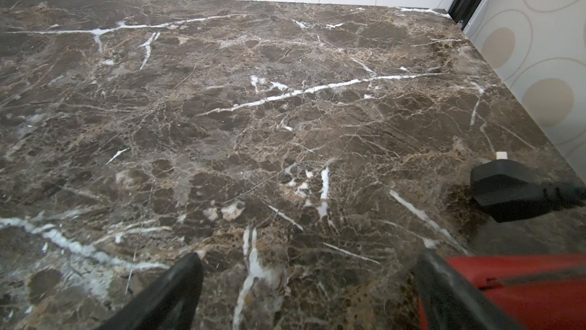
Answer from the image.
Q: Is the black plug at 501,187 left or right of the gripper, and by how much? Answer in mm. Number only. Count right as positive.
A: +137
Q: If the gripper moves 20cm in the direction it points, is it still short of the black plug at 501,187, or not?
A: Nope.
